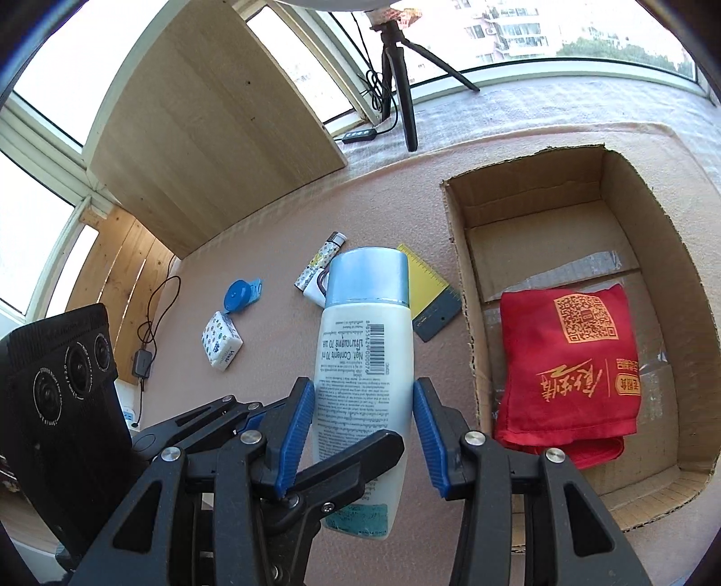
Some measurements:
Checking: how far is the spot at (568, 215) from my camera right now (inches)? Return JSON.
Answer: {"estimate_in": 7.4}
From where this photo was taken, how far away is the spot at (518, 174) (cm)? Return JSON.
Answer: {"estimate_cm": 18.1}
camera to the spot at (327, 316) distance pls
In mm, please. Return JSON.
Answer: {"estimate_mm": 127}
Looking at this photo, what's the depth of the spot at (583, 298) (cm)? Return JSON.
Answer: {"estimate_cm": 13.1}
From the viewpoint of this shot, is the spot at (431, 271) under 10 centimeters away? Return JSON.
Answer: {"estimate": false}
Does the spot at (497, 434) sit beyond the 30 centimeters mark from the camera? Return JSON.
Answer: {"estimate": false}
